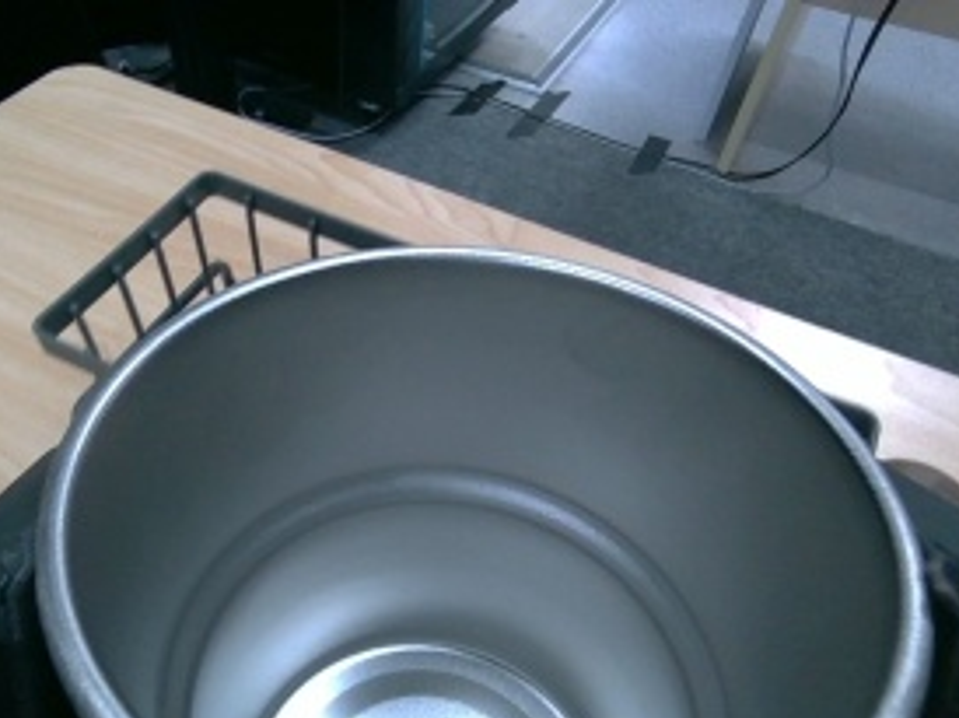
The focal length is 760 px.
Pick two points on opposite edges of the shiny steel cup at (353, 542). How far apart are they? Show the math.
Actual span ≈ 7.8 cm
Edges: (40, 542), (911, 542)
Span in the image = 911 − 40 = 871 px
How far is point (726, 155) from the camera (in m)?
1.48
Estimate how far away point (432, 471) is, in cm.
11.2
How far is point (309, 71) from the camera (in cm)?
157.1
